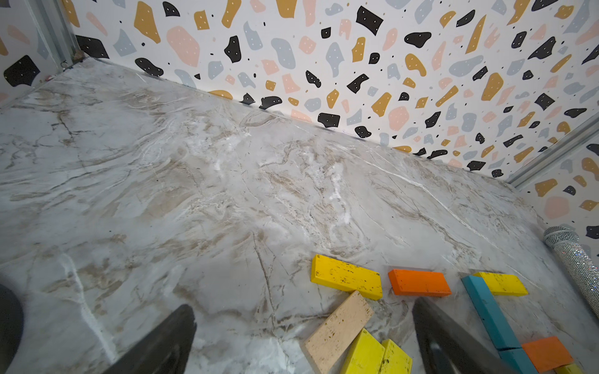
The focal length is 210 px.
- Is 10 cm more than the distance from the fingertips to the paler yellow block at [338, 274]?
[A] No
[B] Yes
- [A] No
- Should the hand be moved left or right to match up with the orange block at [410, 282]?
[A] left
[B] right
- [B] right
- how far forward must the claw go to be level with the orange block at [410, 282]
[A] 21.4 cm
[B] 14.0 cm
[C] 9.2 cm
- [B] 14.0 cm
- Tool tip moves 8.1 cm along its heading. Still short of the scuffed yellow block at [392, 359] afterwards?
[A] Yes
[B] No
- [B] No
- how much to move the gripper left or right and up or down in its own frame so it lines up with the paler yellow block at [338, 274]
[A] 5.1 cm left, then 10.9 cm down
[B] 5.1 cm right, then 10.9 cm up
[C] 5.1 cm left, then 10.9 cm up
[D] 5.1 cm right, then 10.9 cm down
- [D] 5.1 cm right, then 10.9 cm down
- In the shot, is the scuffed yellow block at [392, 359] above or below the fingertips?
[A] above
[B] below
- [B] below
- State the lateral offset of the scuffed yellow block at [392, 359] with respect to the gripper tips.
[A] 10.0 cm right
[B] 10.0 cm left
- [A] 10.0 cm right
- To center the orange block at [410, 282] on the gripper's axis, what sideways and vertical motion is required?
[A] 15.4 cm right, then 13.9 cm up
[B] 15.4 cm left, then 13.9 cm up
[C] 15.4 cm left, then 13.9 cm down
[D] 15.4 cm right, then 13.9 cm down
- [D] 15.4 cm right, then 13.9 cm down
